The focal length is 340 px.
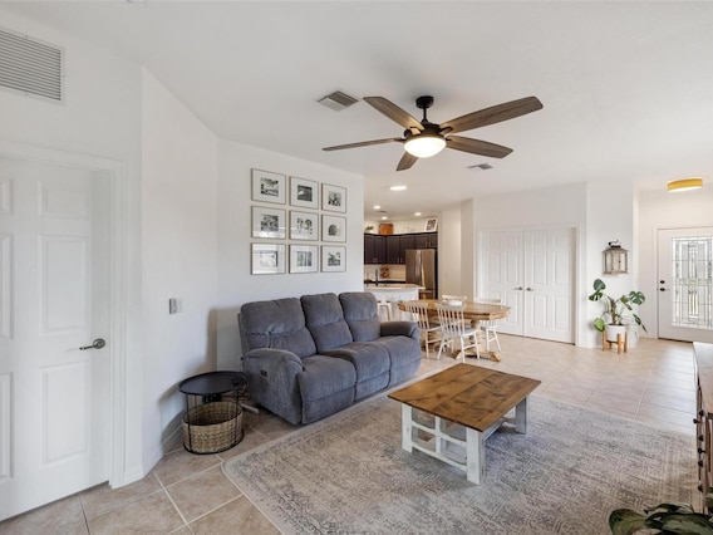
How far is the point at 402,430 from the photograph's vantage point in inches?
102

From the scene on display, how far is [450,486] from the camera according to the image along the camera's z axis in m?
2.08

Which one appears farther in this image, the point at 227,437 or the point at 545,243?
the point at 545,243

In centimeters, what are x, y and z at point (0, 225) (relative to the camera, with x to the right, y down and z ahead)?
(-184, -22, 166)

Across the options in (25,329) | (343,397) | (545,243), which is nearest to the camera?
(25,329)

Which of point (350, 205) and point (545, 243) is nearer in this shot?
point (350, 205)

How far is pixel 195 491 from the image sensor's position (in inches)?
77.7

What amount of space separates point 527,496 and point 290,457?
58.3 inches

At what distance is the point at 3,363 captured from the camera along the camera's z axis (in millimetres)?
1678

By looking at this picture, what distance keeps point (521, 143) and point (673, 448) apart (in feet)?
9.43

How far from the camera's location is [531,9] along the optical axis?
173cm

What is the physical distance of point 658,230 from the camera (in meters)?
6.05

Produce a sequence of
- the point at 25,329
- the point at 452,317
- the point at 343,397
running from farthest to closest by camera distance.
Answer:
the point at 452,317 → the point at 343,397 → the point at 25,329

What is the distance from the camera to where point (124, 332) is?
2.00m

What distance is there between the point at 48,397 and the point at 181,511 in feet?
3.23

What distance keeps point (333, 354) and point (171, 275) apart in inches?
64.8

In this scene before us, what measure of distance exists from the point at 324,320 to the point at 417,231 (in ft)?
20.0

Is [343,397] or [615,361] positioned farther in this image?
[615,361]

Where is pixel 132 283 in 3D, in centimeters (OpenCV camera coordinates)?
(-139, 10, 203)

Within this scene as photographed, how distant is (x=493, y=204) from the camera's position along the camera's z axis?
639 cm

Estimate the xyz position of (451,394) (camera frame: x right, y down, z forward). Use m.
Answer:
(0.66, 0.90, 2.44)

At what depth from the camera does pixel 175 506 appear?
1.85m

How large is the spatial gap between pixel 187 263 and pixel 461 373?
2.48 m
